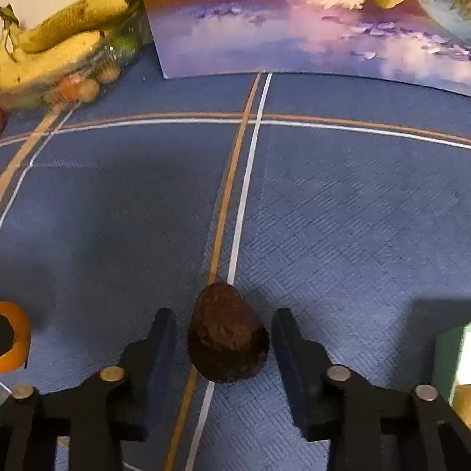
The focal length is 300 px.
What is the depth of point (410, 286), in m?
0.13
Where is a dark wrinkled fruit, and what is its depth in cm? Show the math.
Location: (229, 342)
Edges: (191, 360), (254, 312)
Size in the image = sqrt((254 - 191)^2 + (360 - 312)^2) = 79 px
Real size ≈ 3.3 cm
Distance = focal length * real size / size in the image = 300 * 3.3 / 79 = 12.5 cm
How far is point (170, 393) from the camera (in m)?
0.13
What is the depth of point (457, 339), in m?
0.09
